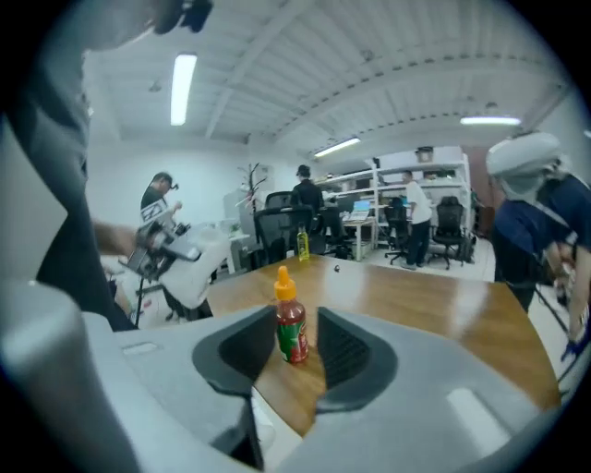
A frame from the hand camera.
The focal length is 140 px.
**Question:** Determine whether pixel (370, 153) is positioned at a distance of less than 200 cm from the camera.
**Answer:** No

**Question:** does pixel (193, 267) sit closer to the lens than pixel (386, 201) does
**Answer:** Yes

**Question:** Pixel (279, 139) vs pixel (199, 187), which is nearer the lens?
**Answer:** pixel (199, 187)

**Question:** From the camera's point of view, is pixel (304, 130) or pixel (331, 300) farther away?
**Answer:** pixel (304, 130)

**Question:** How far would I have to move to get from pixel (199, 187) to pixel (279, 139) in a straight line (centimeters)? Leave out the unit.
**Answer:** 205

